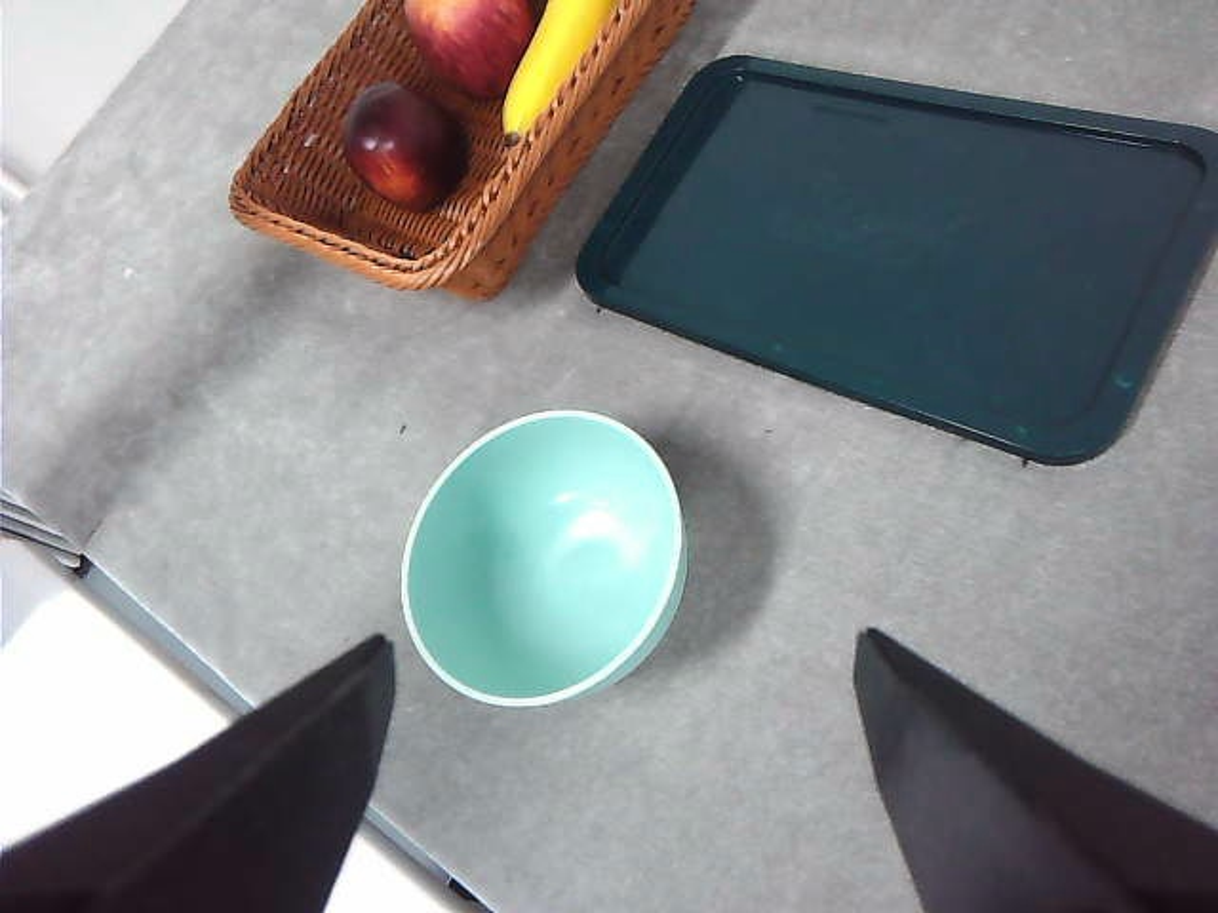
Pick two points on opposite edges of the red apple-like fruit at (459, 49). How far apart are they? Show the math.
True size ≈ 6.2 cm
Edge pixels: (419, 49), (524, 49)
Size in the image = 524 − 419 = 105 px
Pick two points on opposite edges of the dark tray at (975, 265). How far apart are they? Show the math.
True size ≈ 26.8 cm
Edge pixels: (660, 133), (1177, 315)
Size in the image = √((1177 − 660)² + (315 − 133)²) = 548 px
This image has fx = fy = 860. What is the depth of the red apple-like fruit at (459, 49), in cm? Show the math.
Depth = focal length × true size ÷ size in the image = 860 × 6.2 ÷ 105 = 50.8 cm
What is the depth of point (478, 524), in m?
0.364
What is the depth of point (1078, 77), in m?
0.399
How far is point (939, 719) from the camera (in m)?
0.094
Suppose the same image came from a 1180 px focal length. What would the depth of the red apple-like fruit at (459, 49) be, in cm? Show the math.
Depth = focal length × true size ÷ size in the image = 1180 × 6.2 ÷ 105 = 69.7 cm
